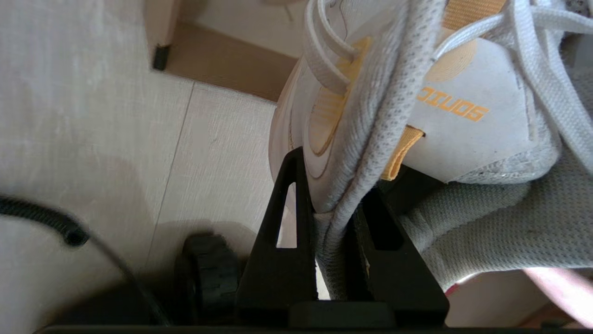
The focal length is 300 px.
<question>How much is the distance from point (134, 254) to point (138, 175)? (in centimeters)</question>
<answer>approx. 15.7 cm</answer>
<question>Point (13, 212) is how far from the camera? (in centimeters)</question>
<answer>approx. 32.7 cm</answer>
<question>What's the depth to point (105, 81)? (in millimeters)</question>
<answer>approx. 304 mm</answer>
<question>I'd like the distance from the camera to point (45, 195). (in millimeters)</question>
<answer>approx. 349 mm</answer>
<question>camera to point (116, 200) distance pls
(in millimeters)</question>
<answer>approx. 395 mm</answer>
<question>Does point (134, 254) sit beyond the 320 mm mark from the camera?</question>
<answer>yes</answer>
